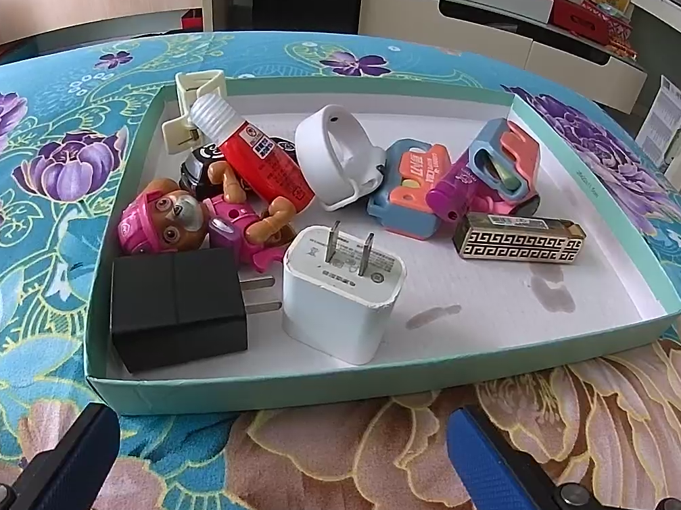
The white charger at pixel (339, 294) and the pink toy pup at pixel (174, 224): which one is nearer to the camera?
The white charger.
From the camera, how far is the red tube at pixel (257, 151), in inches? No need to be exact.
Around 7 inches.
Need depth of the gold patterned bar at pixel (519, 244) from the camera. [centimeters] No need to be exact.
Around 19 centimeters.
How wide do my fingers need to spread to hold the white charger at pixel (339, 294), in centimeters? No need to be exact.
Around 4 centimeters.
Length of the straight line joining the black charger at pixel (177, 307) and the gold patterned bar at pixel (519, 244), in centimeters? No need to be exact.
Around 17 centimeters.
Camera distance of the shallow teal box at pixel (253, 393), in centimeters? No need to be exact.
Around 14 centimeters.
